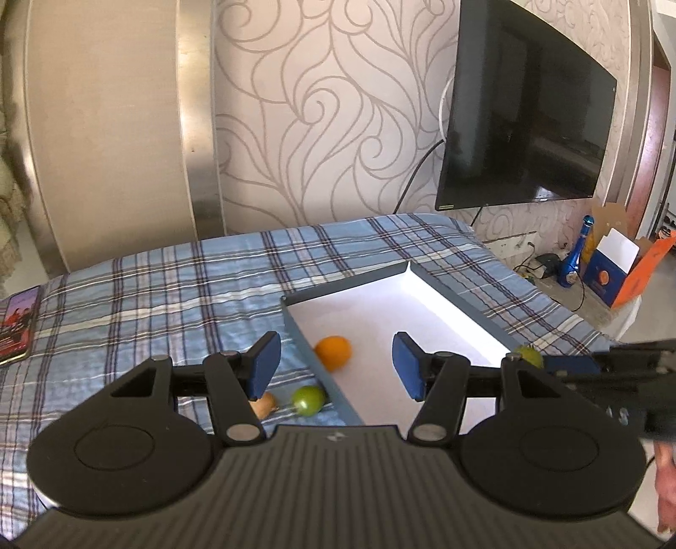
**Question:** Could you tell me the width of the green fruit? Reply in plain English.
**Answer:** Roughly 3.1 cm.

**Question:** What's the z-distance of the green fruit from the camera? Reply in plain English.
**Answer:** About 24.3 cm.

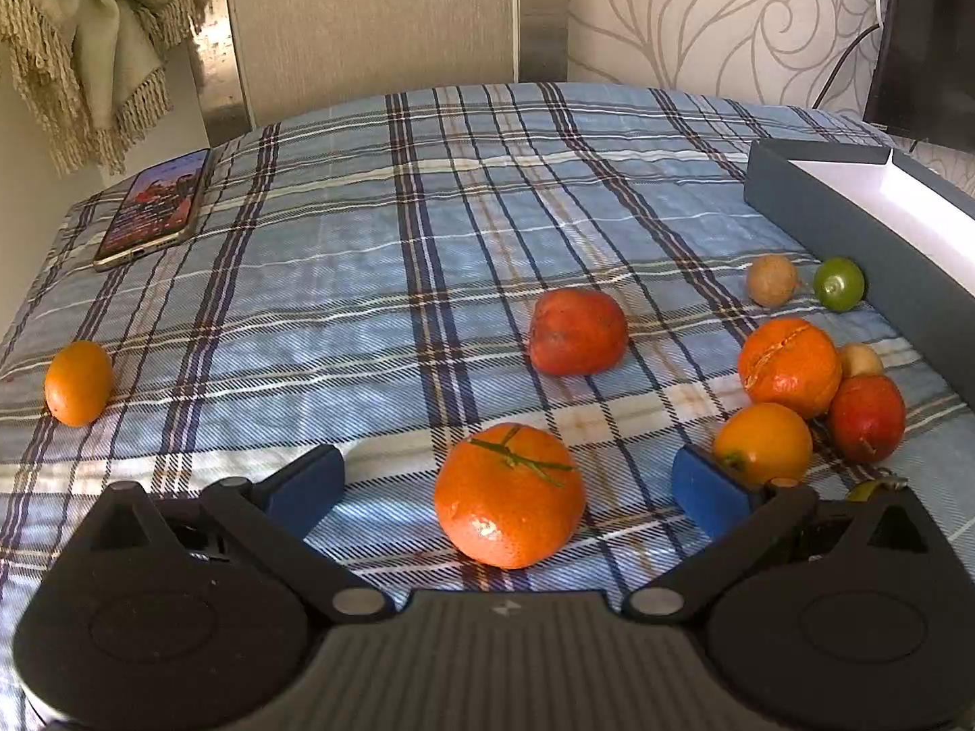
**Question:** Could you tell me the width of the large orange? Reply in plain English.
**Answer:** Roughly 3.8 cm.

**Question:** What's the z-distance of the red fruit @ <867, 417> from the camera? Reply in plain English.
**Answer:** About 13.4 cm.

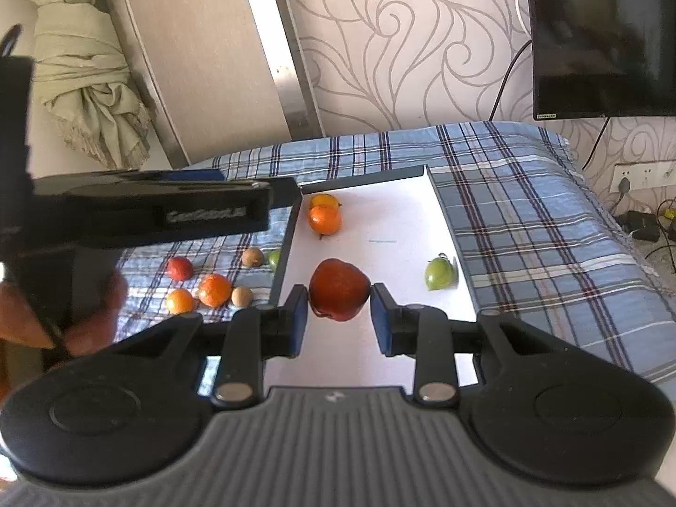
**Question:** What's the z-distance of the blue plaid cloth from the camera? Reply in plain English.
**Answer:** About 38.1 cm.

